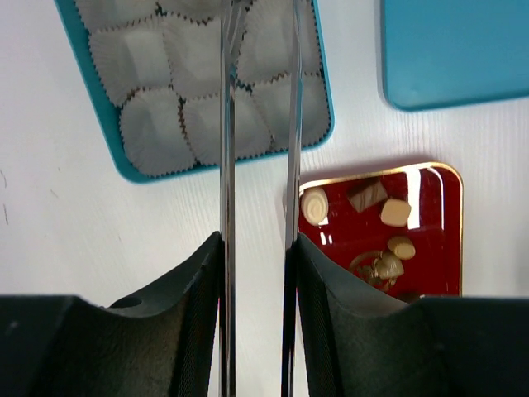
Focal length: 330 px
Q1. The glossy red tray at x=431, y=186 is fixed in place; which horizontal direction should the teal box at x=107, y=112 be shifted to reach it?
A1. Right

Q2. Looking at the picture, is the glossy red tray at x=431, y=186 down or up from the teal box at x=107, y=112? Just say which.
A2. Down

